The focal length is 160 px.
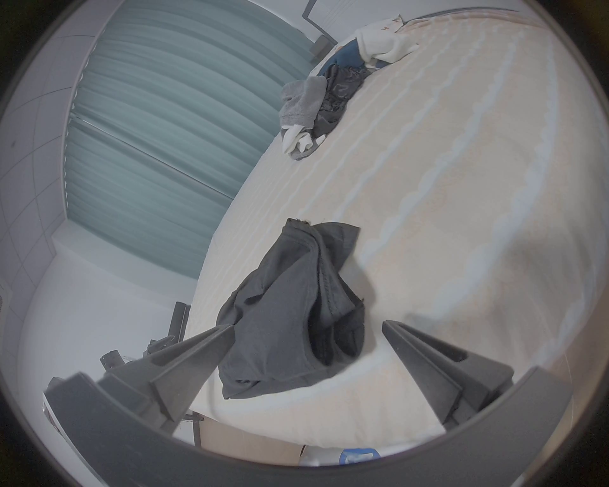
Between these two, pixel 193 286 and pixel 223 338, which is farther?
pixel 193 286

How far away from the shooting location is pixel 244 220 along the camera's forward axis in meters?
0.614

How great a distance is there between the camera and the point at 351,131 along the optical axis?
259 millimetres

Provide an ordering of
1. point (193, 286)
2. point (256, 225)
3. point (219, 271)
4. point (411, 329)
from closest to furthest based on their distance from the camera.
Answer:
point (411, 329)
point (256, 225)
point (219, 271)
point (193, 286)

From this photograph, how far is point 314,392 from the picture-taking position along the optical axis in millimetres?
121

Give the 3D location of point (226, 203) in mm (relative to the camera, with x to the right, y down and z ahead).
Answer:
(-858, -447, 1709)

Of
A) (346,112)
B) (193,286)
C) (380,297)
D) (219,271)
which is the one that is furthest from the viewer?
(193,286)

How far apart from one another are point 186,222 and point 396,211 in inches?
86.90

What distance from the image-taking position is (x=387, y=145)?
0.177 m

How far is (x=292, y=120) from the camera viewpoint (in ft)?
1.024

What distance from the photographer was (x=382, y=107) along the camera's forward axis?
0.214 meters

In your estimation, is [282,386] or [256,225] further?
[256,225]

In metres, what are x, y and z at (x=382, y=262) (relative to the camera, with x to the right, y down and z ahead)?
(0.066, 0.016, 0.131)

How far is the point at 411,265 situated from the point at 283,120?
39.8 cm

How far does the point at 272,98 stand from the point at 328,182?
1.490 m

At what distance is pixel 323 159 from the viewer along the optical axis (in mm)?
299

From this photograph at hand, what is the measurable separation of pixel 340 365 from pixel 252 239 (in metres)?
0.379

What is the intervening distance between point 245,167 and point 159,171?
0.945m

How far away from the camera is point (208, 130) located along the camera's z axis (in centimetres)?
117.7

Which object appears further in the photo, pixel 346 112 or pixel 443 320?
pixel 346 112

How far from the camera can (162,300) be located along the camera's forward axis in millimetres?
1888

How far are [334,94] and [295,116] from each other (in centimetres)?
15.0

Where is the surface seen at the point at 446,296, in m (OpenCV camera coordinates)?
(0.091, 0.034, 0.083)
